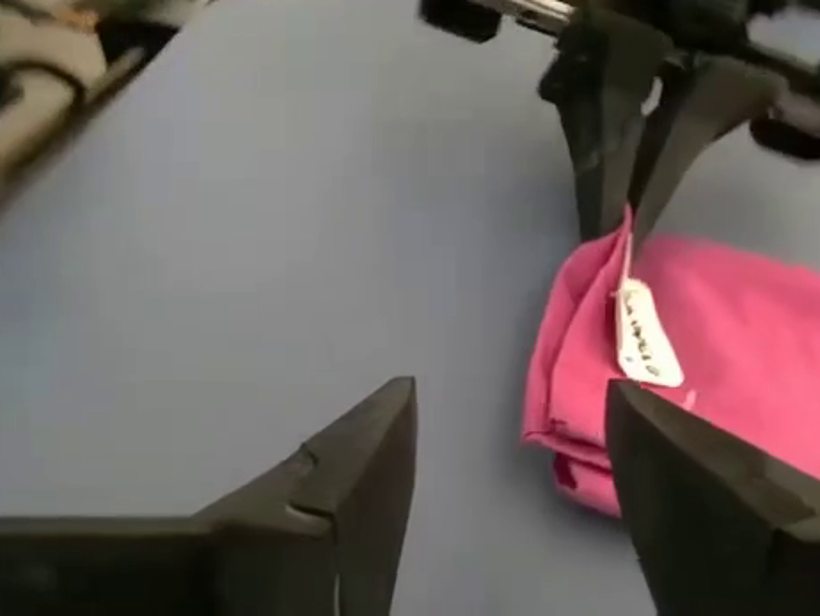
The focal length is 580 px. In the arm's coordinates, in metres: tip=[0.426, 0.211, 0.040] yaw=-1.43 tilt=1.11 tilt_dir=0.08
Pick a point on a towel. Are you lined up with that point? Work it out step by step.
Towel: at (778, 377)
Spot straight below the gripper: (476, 499)
Gap right in the image ≈ 0.101 m
Gap up in the image ≈ 0.048 m
Image right, in the arm's axes = (cos(yaw), sin(yaw)) = (cos(-1.43), sin(-1.43)) = (0.140, -0.990)
Image up, in the arm's axes = (-sin(yaw), cos(yaw)) = (0.990, 0.140)
Move = gap right × image right + gap up × image up = 0.101 × (0.140, -0.990) + 0.048 × (0.990, 0.140) = (0.062, -0.093) m
New position = tip + move = (0.426, 0.211) + (0.062, -0.093) = (0.488, 0.118) m
Distance to move = √(0.062² + (-0.093)²) = 0.112 m
Lined up (within 0.02 m)? 0.112 ≥ 0.02, so no
